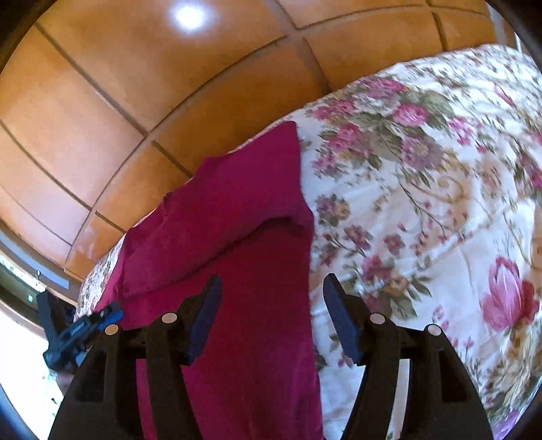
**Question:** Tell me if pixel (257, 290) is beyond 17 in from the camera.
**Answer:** nope

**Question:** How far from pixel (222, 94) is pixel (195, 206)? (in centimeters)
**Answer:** ~24.6 cm

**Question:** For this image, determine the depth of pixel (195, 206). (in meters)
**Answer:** ~0.279 m

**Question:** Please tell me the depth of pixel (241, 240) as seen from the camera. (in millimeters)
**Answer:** ~225 mm

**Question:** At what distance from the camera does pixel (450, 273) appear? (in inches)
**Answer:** ~4.3 in

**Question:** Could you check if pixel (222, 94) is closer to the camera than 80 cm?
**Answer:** yep

